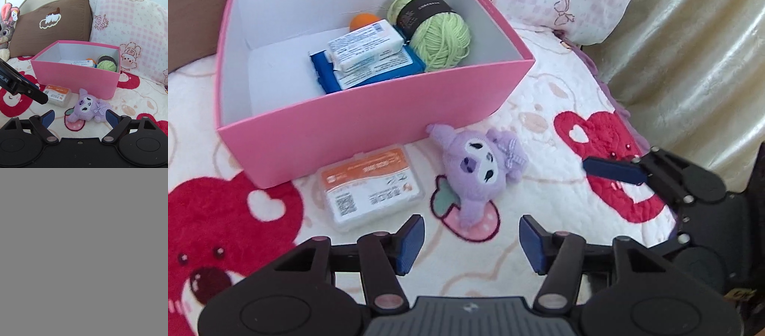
Of the green yarn ball located at (106, 65) and the pink box located at (76, 77), which lies nearer to the camera? Use a full sentence.
=> In the comparison between the green yarn ball located at (106, 65) and the pink box located at (76, 77), the closer to the camera is the pink box.
In this picture, how far from the camera is point (21, 51)? Use a full sentence.
=> Point (21, 51) has a depth from the camera of 525 mm.
How much is the distance from the pink box located at (76, 77) to the green yarn ball located at (106, 65)? Use a full sentence.
=> In the real scene, the pink box located at (76, 77) and the green yarn ball located at (106, 65) are separated by 122 mm, point to point.
Which of these is closer to the viewer: point (74, 32) or point (80, 106)? Use a full sentence.
=> Of point (74, 32) and point (80, 106), the camera is closer to point (80, 106).
Point (145, 83) — depth? Use a full sentence.
=> Seen from the camera, point (145, 83) lies at a depth of 356 mm.
